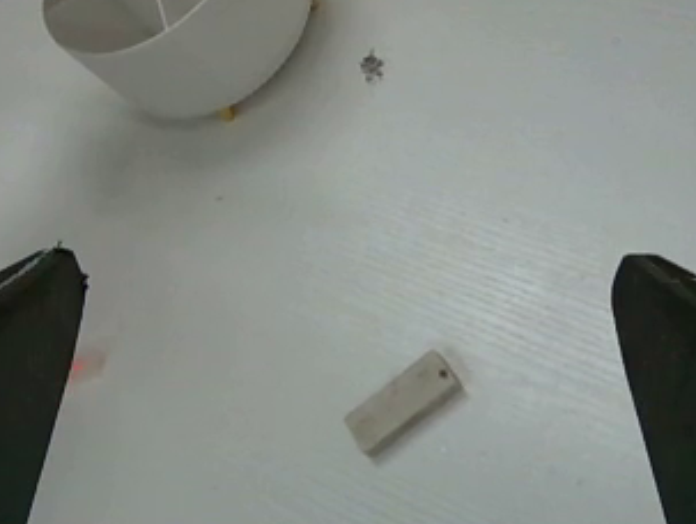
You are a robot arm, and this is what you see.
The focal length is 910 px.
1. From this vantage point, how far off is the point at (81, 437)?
51.0cm
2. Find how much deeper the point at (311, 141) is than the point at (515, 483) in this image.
12.1cm
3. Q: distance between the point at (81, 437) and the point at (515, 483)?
24.4cm
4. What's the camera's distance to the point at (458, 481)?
40.9cm
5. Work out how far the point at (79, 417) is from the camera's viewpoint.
51.5cm
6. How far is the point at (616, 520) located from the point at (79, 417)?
29.3cm
